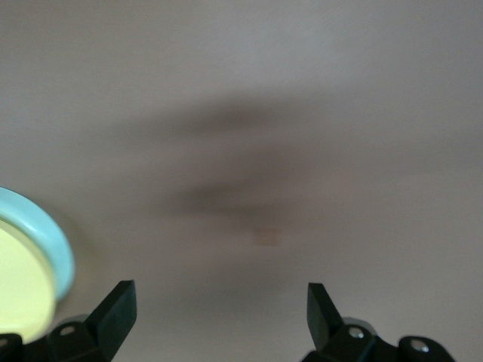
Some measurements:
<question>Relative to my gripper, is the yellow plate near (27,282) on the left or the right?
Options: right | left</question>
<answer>left</answer>
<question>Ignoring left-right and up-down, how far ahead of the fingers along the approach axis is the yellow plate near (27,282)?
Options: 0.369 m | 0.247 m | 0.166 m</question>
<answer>0.166 m</answer>
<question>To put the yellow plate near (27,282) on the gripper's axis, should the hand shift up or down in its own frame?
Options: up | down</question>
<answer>down</answer>
